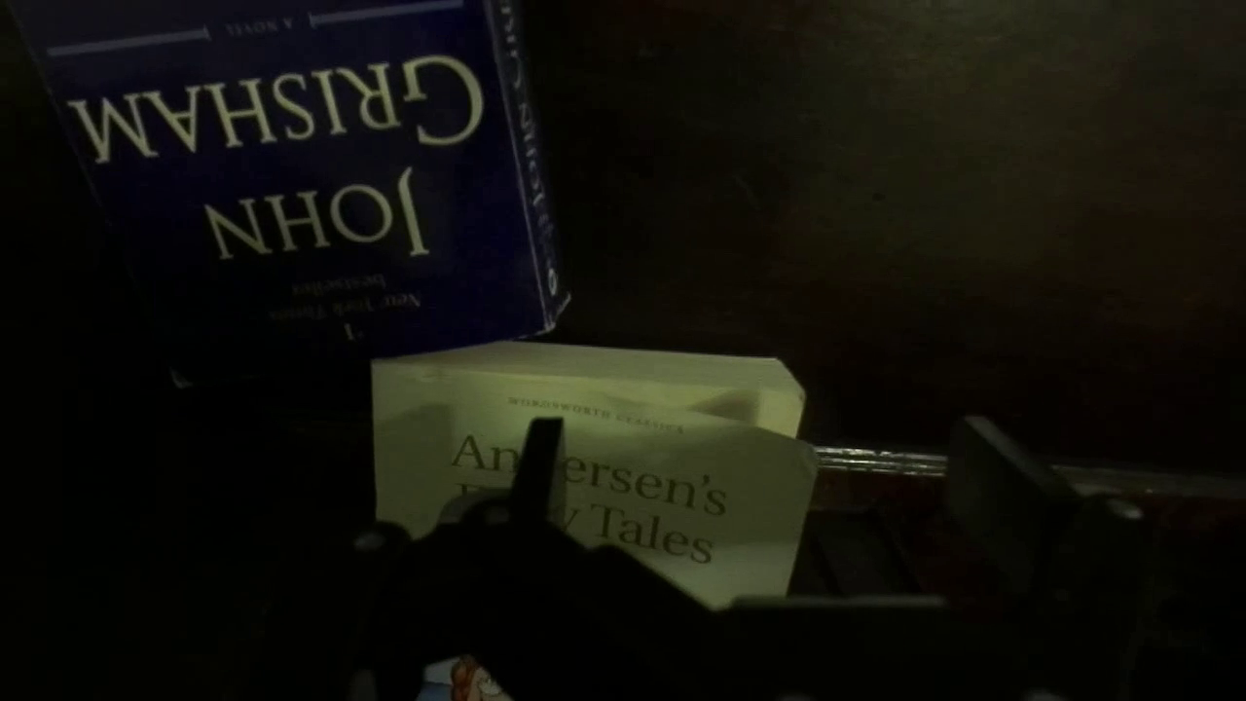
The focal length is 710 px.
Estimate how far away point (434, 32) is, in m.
0.165
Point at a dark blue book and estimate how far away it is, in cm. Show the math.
Location: (300, 129)
Endpoints: (94, 192), (536, 134)
Size in the image = √((536 - 94)² + (192 - 134)²) = 446 px
Physical size ≈ 11.0 cm
Depth = focal length × physical size / size in the image = 710 × 11.0 / 446 = 17.5 cm
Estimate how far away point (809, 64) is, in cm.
19.9
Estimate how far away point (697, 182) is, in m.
0.211
